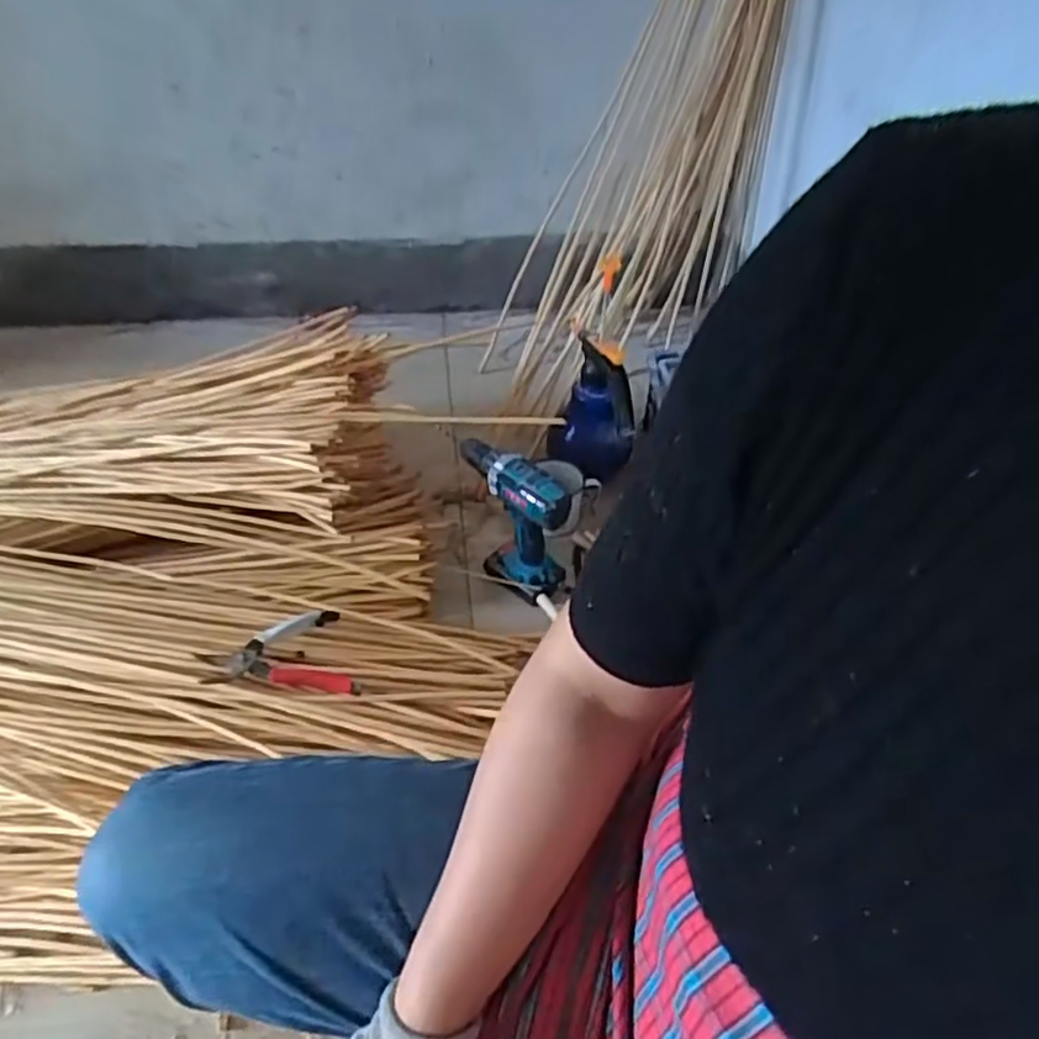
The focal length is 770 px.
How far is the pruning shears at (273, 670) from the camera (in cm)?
89.9
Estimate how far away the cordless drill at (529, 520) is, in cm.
110.1
